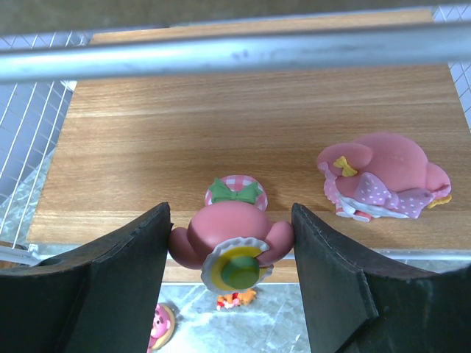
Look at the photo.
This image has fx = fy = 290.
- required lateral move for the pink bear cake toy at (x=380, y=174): right
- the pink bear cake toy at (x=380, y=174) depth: 4.8 in
